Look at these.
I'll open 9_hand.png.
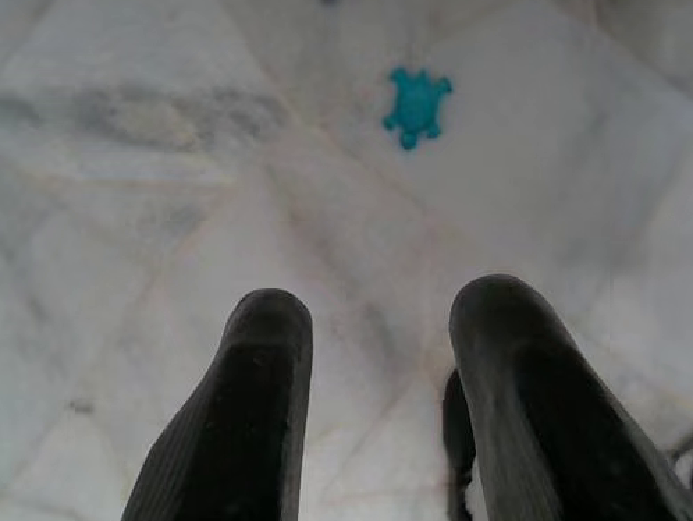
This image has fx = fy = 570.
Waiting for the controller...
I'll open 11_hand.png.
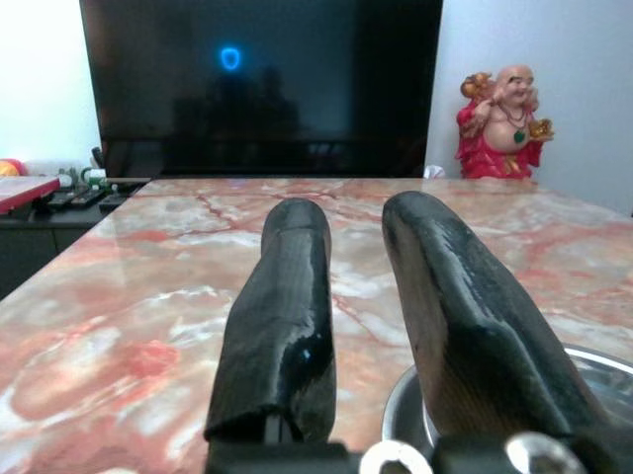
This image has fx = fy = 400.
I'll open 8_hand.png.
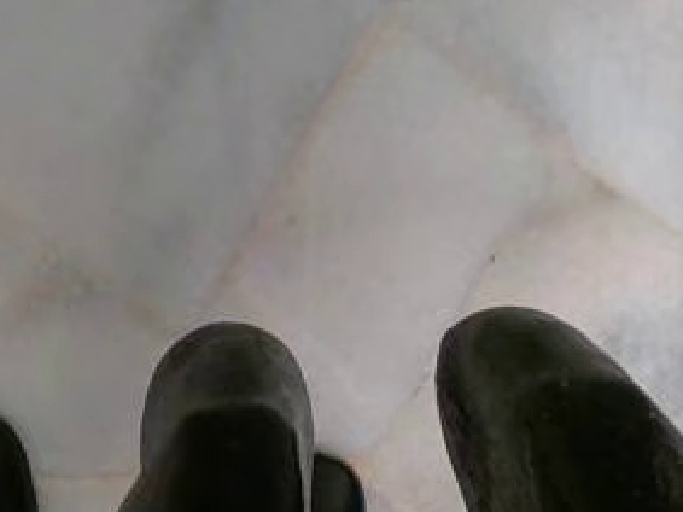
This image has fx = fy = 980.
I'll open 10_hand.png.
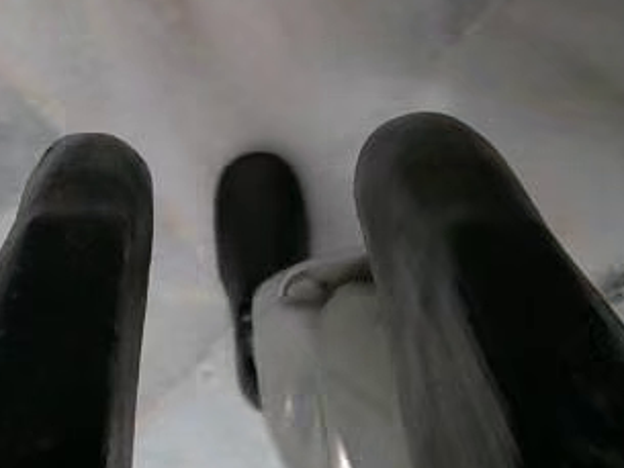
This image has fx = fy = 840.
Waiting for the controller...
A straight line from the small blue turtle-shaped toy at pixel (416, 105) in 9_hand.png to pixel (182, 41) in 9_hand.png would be 29.6 cm long.
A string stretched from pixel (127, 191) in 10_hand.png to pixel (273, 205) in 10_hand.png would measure 53.6 cm.
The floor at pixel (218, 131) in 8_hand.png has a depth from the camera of 67.0 cm.
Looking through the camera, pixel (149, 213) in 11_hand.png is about 66.4 cm away.
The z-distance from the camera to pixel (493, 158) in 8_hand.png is 67.4 cm.
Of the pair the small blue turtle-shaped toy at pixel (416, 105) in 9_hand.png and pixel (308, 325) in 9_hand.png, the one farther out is the small blue turtle-shaped toy at pixel (416, 105) in 9_hand.png.
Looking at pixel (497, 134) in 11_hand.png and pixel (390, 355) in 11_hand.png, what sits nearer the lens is pixel (390, 355) in 11_hand.png.
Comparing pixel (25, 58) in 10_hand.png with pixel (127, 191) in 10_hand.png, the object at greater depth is pixel (25, 58) in 10_hand.png.
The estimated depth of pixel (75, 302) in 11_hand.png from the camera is 38.2 cm.
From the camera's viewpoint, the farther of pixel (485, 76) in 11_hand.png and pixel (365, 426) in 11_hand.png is pixel (485, 76) in 11_hand.png.
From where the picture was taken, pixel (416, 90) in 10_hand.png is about 65.0 cm away.
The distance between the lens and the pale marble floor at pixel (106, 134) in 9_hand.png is 69.9 cm.
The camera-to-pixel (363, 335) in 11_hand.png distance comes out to 33.8 cm.
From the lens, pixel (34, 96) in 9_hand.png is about 71.3 cm away.
